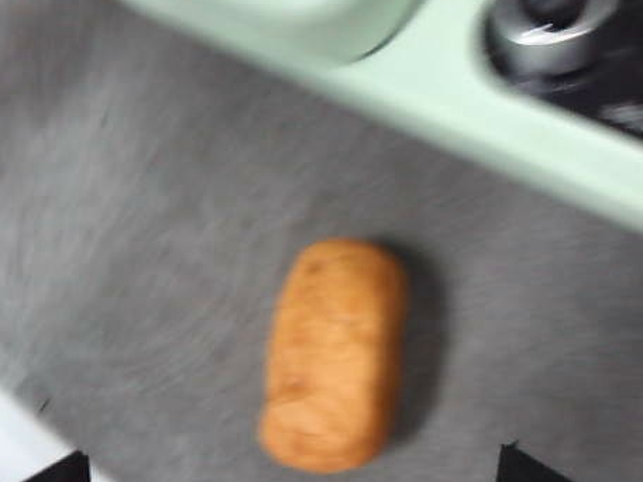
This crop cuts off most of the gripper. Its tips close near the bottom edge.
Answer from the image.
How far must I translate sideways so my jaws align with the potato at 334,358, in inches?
From here, 0.6 in to the right.
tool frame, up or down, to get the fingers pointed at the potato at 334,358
Go down.
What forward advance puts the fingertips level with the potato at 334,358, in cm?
Close to 10.3 cm.
